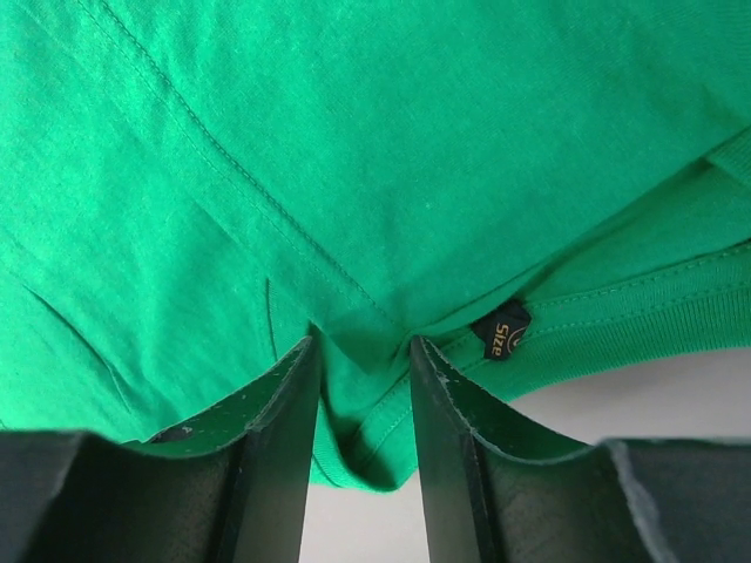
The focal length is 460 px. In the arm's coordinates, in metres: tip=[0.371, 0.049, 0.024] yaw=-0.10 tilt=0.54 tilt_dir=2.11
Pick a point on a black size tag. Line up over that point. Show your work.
Black size tag: at (505, 332)
Where the gripper would land: (369, 339)
Error right in the picture ≈ 0.042 m
Error up in the picture ≈ 0.013 m
Picture right, in the arm's axes = (cos(yaw), sin(yaw)) = (cos(-0.10), sin(-0.10)) = (0.995, -0.100)
Picture up, in the arm's axes = (-sin(yaw), cos(yaw)) = (0.100, 0.995)
Move = error right × picture right + error up × picture up = 0.042 × (0.995, -0.100) + 0.013 × (0.100, 0.995) = (0.043, 0.009) m
Target = tip + move = (0.371, 0.049) + (0.043, 0.009) = (0.414, 0.058) m
Distance to move = √(0.043² + 0.009²) = 0.044 m
Lined up already (within 0.02 m)? 0.044 ≥ 0.02, so no
